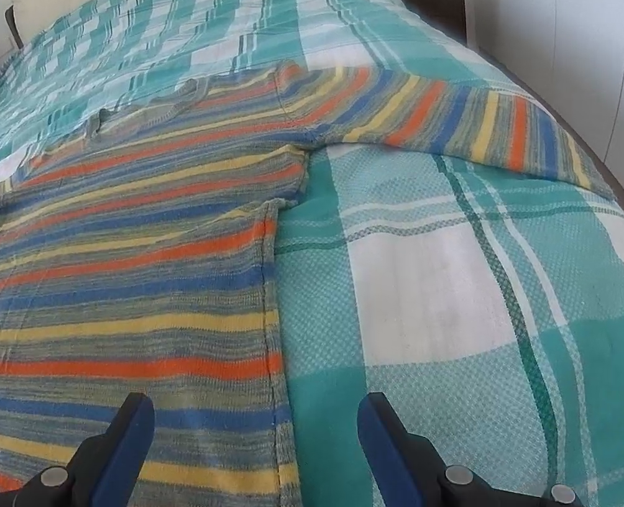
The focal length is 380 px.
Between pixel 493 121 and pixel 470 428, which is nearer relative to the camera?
pixel 470 428

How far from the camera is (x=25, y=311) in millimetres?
209

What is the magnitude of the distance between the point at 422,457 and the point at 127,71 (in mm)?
855

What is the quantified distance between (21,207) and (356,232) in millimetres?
359

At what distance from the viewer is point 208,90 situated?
407 millimetres

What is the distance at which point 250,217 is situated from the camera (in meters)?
0.227

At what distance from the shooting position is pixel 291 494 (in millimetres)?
120

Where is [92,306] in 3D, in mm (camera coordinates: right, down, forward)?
(-131, 30, 202)

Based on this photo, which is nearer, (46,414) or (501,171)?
(46,414)

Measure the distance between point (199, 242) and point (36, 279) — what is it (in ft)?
0.448

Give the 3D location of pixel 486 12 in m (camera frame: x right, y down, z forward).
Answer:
(0.832, -1.113, 1.366)

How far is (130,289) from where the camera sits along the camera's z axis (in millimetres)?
207

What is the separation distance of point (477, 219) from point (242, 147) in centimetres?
18.7

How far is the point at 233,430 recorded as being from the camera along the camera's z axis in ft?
0.470

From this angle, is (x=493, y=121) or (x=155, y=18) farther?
(x=155, y=18)

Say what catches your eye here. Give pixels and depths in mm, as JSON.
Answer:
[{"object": "striped knit sweater", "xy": [124, 272], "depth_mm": 219}]

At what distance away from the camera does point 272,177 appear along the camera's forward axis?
0.868 feet

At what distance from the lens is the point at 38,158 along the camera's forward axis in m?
0.422
